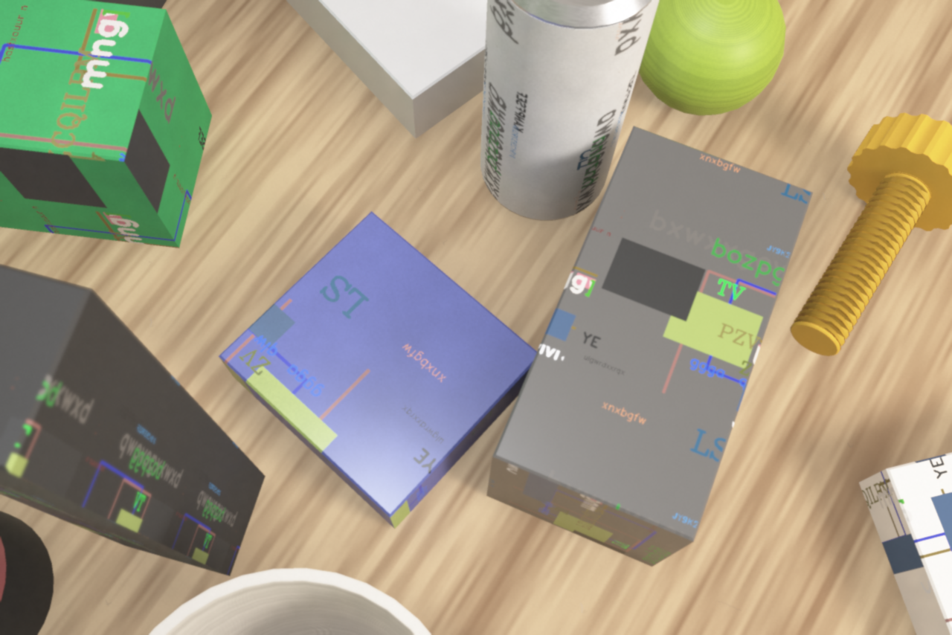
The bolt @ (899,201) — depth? ~14.7 in
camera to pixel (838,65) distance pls ~17.1 in
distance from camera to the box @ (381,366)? ~13.9 in
